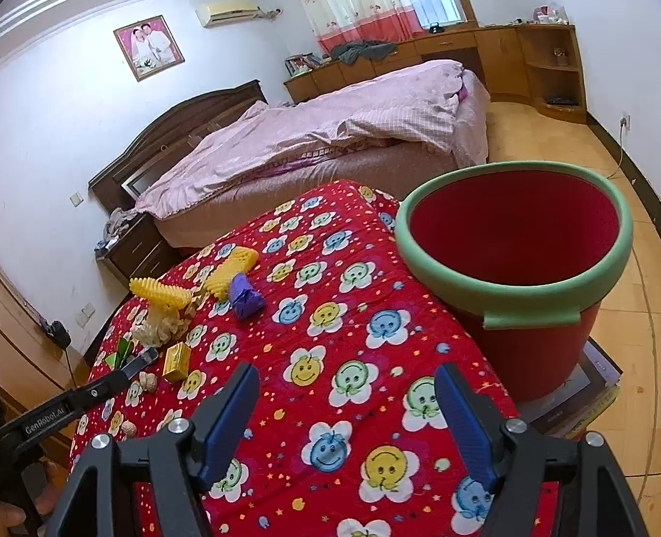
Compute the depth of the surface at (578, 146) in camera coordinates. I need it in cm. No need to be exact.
125 centimeters.
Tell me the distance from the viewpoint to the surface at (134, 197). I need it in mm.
1808 millimeters.
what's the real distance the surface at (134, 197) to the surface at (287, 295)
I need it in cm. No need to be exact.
213 centimeters.
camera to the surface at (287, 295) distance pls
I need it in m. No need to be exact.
0.31 meters.
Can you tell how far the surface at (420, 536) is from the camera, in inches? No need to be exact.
4 inches.
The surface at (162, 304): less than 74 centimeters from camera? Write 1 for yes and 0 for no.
1
